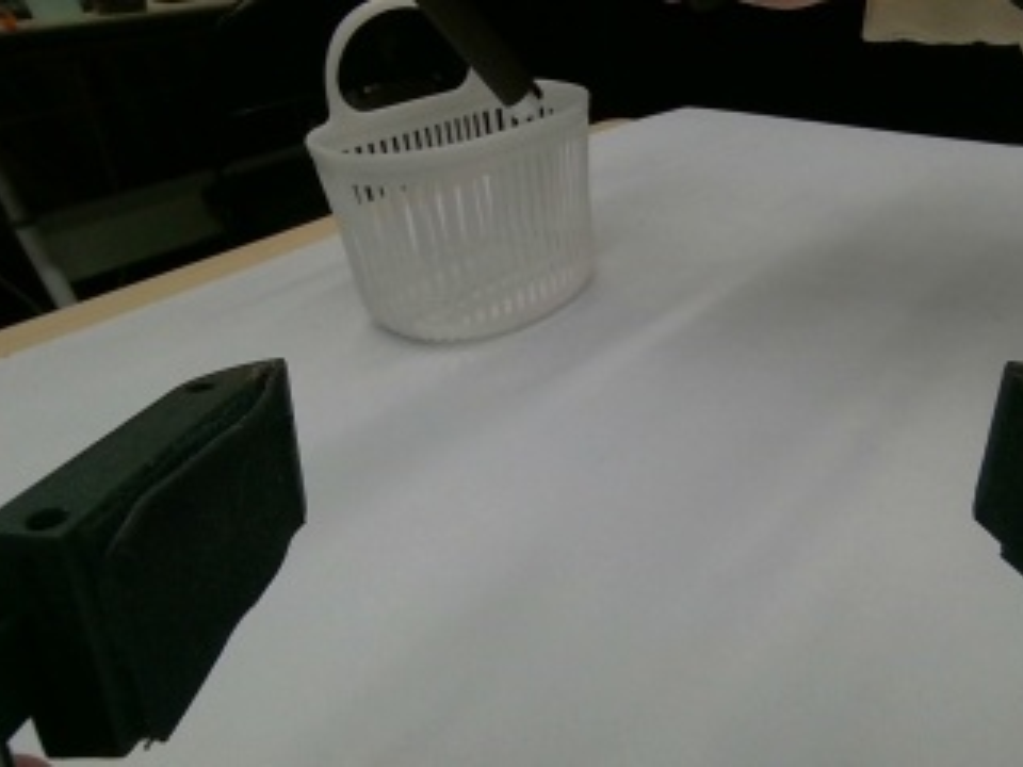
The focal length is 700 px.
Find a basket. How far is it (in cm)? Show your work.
Location: (452, 177)
Endpoints: (318, 170), (586, 170)
Apparent size = 586 − 318 = 268 px
Physical size ≈ 12.2 cm
Distance = focal length × physical size / apparent size = 700 × 12.2 / 268 = 31.9 cm
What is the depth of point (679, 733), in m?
0.170
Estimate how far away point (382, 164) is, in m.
0.287
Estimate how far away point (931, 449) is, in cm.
25.2
